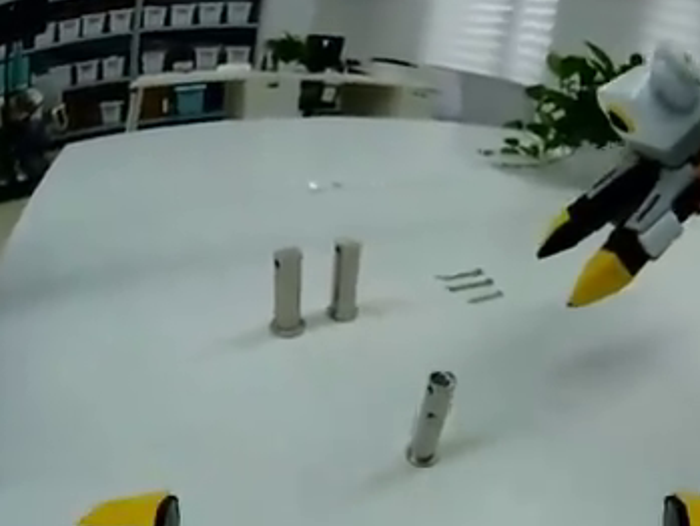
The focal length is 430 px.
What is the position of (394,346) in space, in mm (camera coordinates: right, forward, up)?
(33, 314, -62)

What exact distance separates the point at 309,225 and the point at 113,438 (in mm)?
330

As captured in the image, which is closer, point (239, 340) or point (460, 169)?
point (239, 340)

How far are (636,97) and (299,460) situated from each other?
0.309 m

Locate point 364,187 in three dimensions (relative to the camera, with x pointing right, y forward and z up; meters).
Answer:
(0.020, 0.635, 0.113)

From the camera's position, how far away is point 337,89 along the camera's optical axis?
12.997ft

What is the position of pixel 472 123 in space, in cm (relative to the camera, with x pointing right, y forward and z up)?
(43.9, 148.8, 53.2)

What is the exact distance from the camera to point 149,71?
13.800 feet

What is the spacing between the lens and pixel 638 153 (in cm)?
26.9

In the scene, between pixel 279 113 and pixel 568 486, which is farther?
pixel 279 113

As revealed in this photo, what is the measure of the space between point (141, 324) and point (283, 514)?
0.649ft

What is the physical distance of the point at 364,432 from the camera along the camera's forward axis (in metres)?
0.239

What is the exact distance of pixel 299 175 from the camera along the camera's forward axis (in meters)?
0.661

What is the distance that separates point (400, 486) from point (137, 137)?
37.87 inches

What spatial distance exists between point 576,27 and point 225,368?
3221 mm

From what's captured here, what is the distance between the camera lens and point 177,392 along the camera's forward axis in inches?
10.00

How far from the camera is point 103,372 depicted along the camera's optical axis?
0.854 feet

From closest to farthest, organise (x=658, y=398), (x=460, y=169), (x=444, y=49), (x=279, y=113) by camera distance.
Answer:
(x=658, y=398), (x=460, y=169), (x=279, y=113), (x=444, y=49)

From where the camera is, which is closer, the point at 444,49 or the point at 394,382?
the point at 394,382

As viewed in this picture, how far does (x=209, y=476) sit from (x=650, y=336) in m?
0.419

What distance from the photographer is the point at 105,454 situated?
202 mm

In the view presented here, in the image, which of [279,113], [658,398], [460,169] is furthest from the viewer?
[279,113]

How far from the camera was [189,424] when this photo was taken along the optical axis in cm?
23.3
